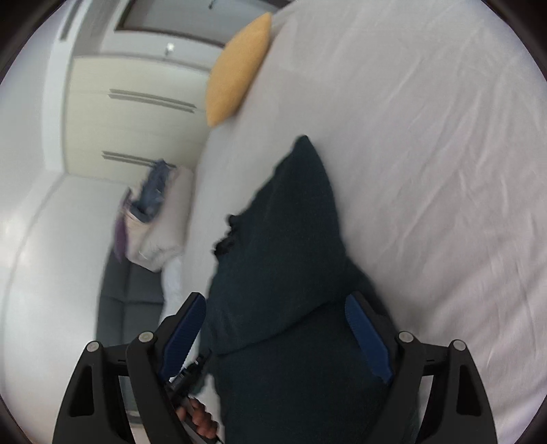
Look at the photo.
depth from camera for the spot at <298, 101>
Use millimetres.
Roughly 234 millimetres.

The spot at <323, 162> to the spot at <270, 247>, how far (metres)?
Best guess: 0.097 metres.

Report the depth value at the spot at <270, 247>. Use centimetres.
That's 20.9 centimetres.

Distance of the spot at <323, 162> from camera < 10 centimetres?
No.

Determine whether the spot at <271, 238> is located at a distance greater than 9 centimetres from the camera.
Yes.

